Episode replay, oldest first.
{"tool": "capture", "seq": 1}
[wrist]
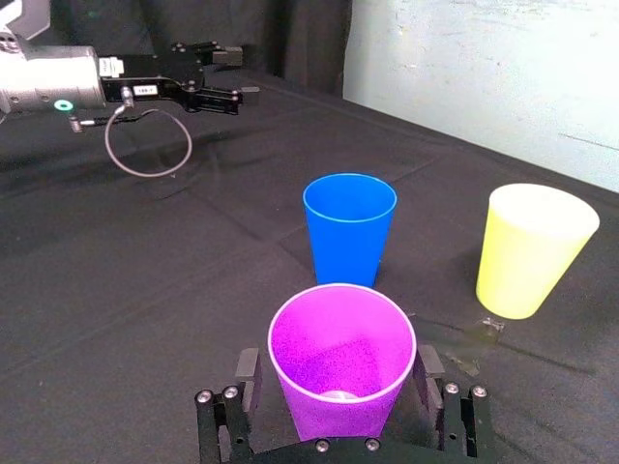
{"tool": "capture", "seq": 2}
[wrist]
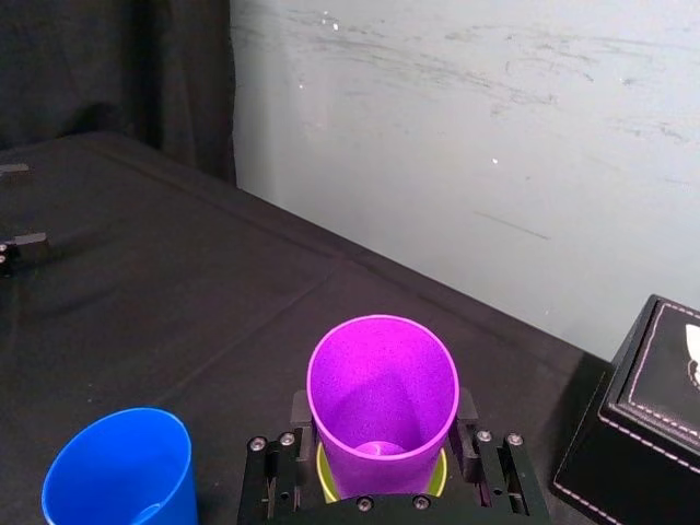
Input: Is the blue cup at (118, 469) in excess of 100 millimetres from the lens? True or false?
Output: true
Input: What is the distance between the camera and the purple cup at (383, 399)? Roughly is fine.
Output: about 201 millimetres
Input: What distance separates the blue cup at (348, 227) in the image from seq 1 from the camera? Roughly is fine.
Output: about 237 millimetres
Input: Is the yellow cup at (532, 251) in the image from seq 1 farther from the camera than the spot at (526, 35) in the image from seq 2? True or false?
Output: false
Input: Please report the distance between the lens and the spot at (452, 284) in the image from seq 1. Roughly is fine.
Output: about 306 millimetres
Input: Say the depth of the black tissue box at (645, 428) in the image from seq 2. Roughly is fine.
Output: about 217 millimetres
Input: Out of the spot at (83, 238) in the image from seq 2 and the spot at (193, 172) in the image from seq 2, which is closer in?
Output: the spot at (83, 238) in the image from seq 2
